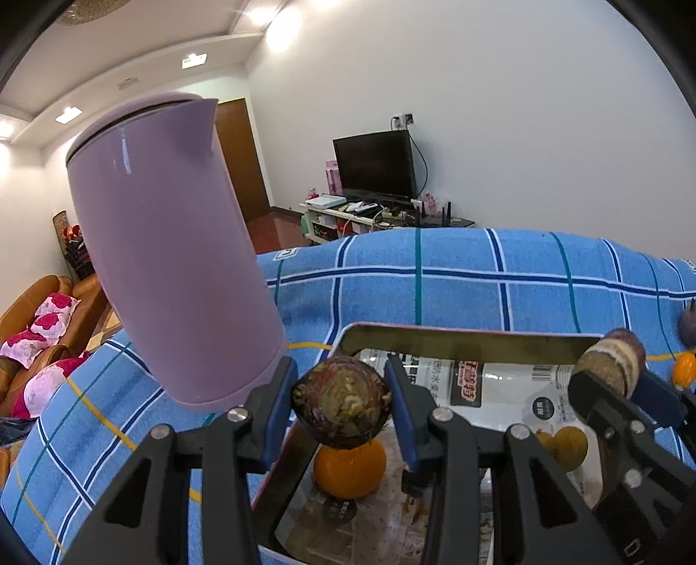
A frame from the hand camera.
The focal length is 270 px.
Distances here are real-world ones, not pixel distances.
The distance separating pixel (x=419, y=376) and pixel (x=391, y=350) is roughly 2.8 centimeters.
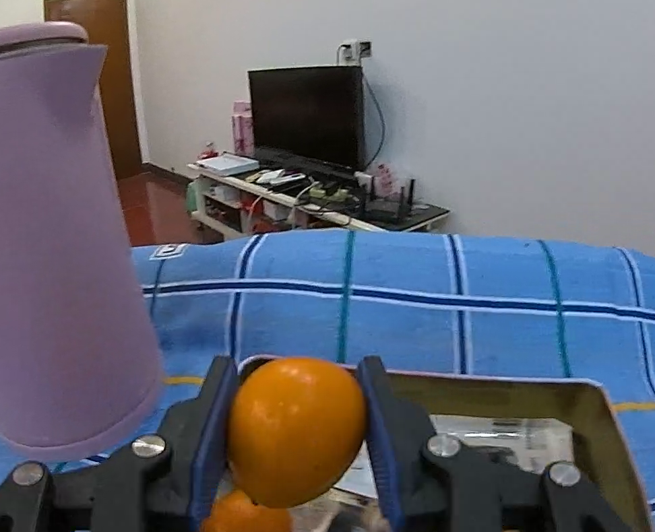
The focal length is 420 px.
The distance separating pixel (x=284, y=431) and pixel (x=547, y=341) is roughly 23.5 centimeters.
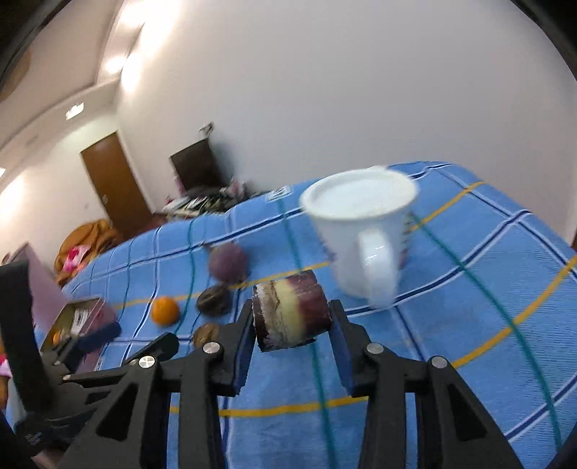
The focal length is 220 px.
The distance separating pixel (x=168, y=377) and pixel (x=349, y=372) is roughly 6.6 centimeters.
